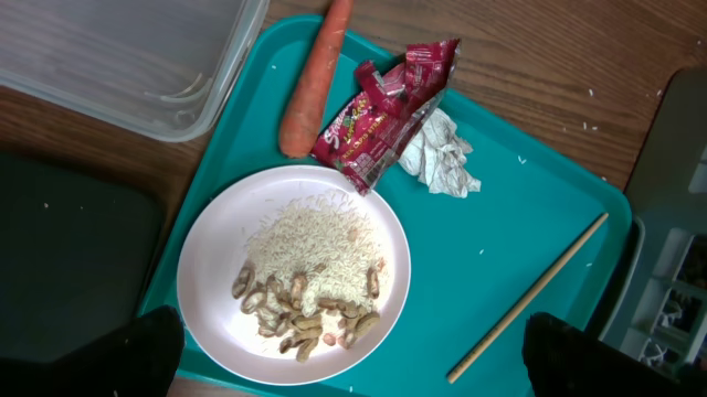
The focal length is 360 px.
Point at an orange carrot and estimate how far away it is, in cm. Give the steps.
Pixel: (301, 125)
Endpoints: (302, 73), (330, 81)
Size in the image = sqrt((330 - 302)^2 + (81 - 73)^2) = 29 px
Real size: about 2.1 cm
Depth = focal length * real size / size in the image = 360 * 2.1 / 29 = 26.1 cm
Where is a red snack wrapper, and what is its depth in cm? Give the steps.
Pixel: (361, 143)
Endpoints: (337, 169), (428, 44)
Size in the image = sqrt((428 - 337)^2 + (169 - 44)^2) = 155 px
Real size: about 11.1 cm
Depth = focal length * real size / size in the image = 360 * 11.1 / 155 = 25.8 cm
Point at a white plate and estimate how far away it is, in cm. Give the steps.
Pixel: (249, 202)
Endpoints: (194, 222), (390, 329)
Size in the image = sqrt((390 - 194)^2 + (329 - 222)^2) = 223 px
Real size: about 18.7 cm
Depth = focal length * real size / size in the image = 360 * 18.7 / 223 = 30.2 cm
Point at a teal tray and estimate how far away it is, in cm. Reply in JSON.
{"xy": [519, 221], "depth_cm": 35.5}
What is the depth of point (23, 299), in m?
0.257
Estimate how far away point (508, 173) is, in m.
0.344
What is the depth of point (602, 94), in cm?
36.0
